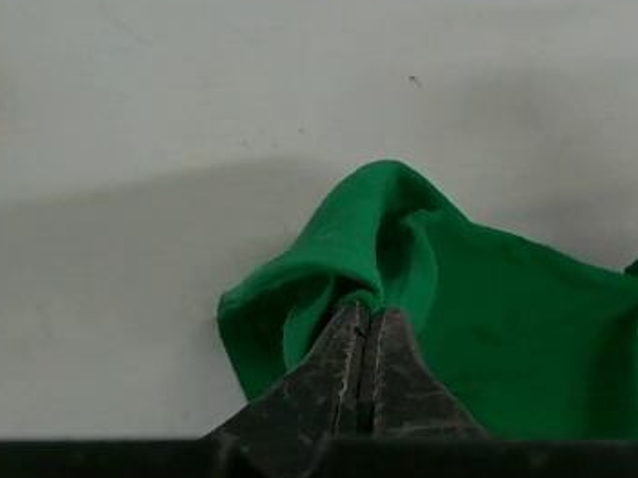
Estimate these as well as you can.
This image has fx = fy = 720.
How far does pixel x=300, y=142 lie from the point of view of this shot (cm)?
45.9 cm.
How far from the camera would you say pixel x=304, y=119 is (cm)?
I'd estimate 46.4 cm.
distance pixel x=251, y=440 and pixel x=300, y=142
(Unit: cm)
Around 38.7 cm, point to point.
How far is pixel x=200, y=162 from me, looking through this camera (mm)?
It's about 444 mm away.
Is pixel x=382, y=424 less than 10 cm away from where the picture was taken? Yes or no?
yes
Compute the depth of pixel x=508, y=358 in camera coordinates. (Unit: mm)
About 405 mm.
